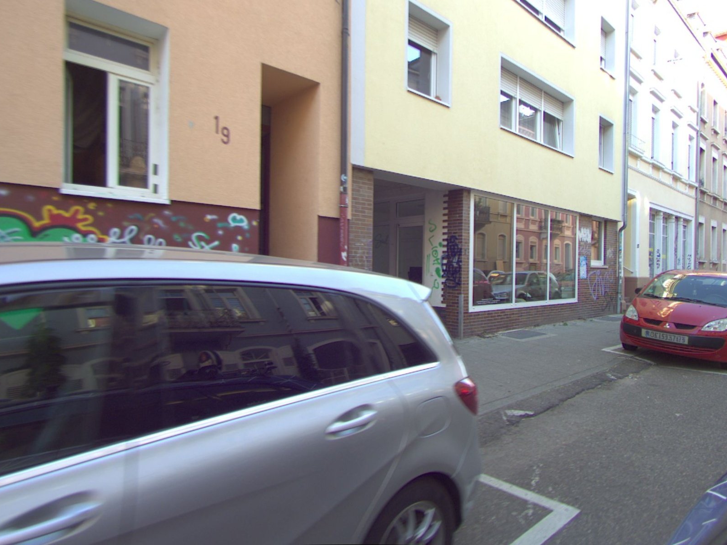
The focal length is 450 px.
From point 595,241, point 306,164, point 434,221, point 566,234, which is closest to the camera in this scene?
point 306,164

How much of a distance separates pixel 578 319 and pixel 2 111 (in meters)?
12.0

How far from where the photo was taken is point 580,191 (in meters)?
11.8

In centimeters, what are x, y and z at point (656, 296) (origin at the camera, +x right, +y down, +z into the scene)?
(513, 41, 796)

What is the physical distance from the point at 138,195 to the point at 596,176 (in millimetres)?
11823

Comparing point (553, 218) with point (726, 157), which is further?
point (726, 157)

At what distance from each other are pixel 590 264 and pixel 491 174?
5.53 m

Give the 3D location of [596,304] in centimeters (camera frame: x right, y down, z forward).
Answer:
(665, 89, 1295)

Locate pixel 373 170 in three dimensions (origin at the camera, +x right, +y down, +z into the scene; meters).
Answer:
(0.16, -1.53, 7.06)

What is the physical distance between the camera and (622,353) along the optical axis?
25.9 feet

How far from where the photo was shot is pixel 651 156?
15877mm

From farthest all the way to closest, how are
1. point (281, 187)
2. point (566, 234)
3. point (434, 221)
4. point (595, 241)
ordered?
point (595, 241) → point (566, 234) → point (434, 221) → point (281, 187)

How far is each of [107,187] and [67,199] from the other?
592mm

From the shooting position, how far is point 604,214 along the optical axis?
13.1 meters

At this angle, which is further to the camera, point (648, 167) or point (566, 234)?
point (648, 167)

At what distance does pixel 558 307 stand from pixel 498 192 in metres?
3.79

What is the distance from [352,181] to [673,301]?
19.0 feet

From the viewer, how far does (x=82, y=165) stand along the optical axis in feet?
29.4

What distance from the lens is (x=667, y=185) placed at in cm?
1730

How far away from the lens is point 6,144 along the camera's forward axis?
3.93 m

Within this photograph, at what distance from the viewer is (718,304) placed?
7357mm

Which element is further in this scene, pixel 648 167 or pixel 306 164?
pixel 648 167

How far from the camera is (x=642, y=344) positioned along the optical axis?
7.98 metres
